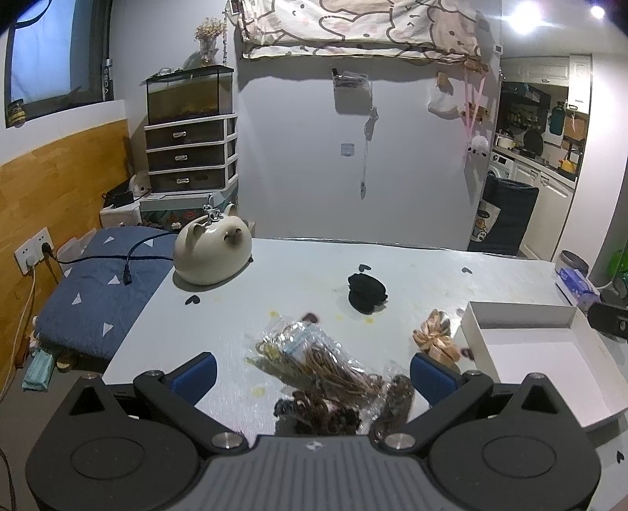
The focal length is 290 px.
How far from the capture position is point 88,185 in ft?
2.80

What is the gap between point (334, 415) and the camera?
29.1 centimetres

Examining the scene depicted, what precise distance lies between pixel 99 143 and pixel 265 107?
72.5cm

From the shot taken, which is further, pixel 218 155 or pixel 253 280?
pixel 218 155

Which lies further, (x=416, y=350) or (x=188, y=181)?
(x=188, y=181)

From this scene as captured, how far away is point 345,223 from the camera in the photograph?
4.345 ft

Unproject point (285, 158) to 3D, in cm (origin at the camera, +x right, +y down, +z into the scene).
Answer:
(-11.6, -54.9, 116.5)

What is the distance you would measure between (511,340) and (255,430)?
45.5 centimetres

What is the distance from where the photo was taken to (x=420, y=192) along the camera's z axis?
1215 mm

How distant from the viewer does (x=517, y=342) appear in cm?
43.7

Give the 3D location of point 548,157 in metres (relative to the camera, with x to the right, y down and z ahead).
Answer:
(2.407, -1.324, 2.037)

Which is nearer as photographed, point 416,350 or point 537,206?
point 416,350

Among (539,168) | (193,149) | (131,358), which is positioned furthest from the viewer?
(539,168)

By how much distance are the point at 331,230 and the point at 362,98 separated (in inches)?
24.37

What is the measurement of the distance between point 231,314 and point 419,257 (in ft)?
1.49

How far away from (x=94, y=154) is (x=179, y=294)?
0.90 meters

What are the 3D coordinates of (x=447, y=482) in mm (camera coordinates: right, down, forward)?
(26, 38, 43)

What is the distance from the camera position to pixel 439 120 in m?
1.01

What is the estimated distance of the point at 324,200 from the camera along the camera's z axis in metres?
1.27

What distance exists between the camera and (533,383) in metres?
0.07

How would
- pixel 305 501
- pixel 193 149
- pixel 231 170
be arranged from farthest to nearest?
pixel 231 170 → pixel 193 149 → pixel 305 501

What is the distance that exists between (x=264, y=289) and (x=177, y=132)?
770 millimetres

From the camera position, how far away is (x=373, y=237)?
1354 millimetres
